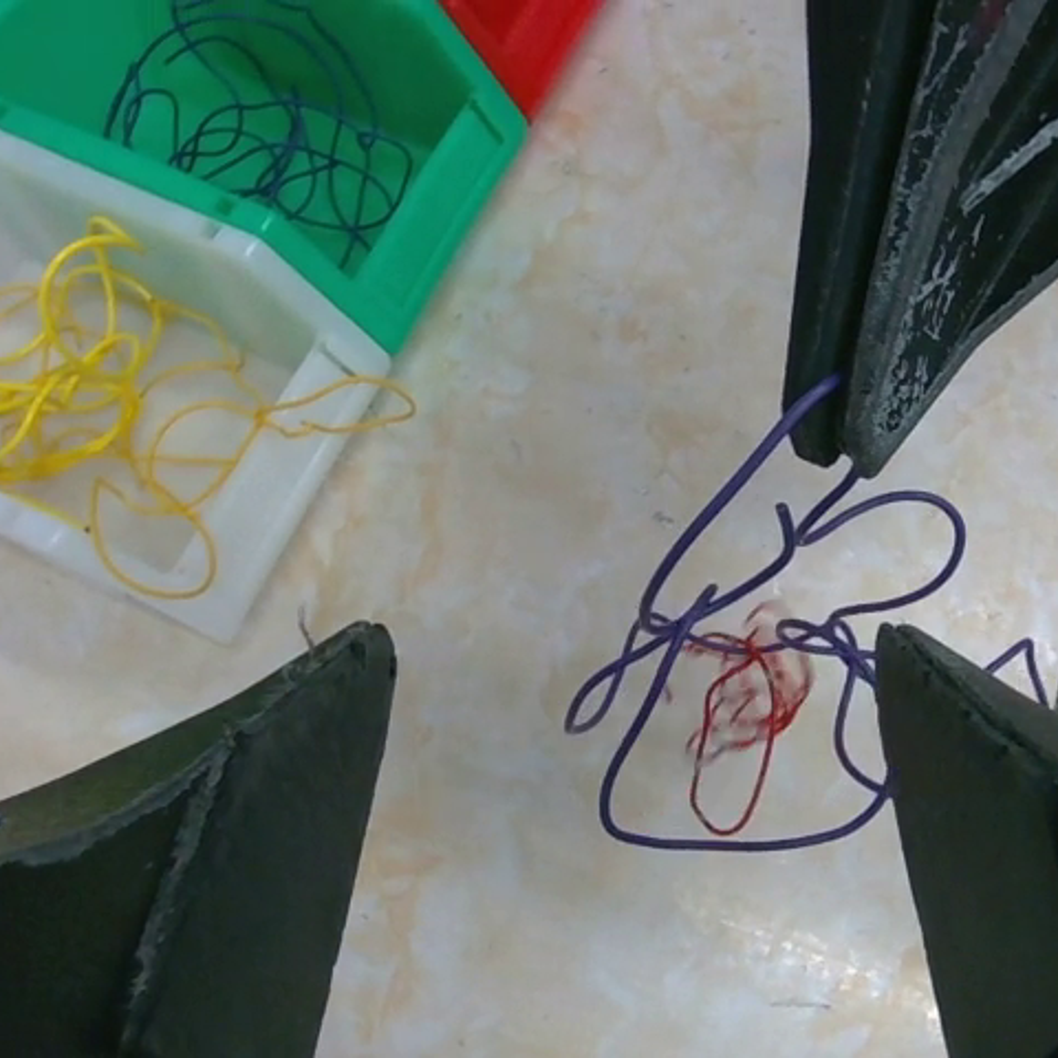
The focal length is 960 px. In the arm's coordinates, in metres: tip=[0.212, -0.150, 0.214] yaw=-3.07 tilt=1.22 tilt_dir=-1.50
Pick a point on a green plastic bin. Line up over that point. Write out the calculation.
Green plastic bin: pixel (441, 221)
Spot straight below the gripper: (636, 777)
Offset right in the picture ~ -0.075 m
Offset up in the picture ~ 0.208 m
Picture right, in the arm's axes = (cos(yaw), sin(yaw)) = (cos(-3.07), sin(-3.07)) = (-0.997, -0.072)
Picture up, in the arm's axes = (-sin(yaw), cos(yaw)) = (0.072, -0.997)
Move = offset right * picture right + offset up * picture up = -0.075 * (-0.997, -0.072) + 0.208 * (0.072, -0.997) = (0.090, -0.202) m
New position = tip + move = (0.212, -0.150) + (0.090, -0.202) = (0.302, -0.352) m
Length of the move = sqrt(0.090**2 + (-0.202)**2) = 0.221 m
Lined up already (within 0.02 m)? 0.221 >= 0.02, so no
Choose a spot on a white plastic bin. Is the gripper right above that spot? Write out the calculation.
White plastic bin: pixel (192, 254)
Spot straight below the gripper: (636, 777)
Offset right in the picture ~ -0.150 m
Offset up in the picture ~ 0.166 m
Picture right, in the arm's axes = (cos(yaw), sin(yaw)) = (cos(-3.07), sin(-3.07)) = (-0.997, -0.072)
Picture up, in the arm's axes = (-sin(yaw), cos(yaw)) = (0.072, -0.997)
Move = offset right * picture right + offset up * picture up = -0.150 * (-0.997, -0.072) + 0.166 * (0.072, -0.997) = (0.162, -0.155) m
New position = tip + move = (0.212, -0.150) + (0.162, -0.155) = (0.374, -0.305) m
Length of the move = sqrt(0.162**2 + (-0.155)**2) = 0.224 m
Lined up (within 0.02 m)? 0.224 >= 0.02, so no
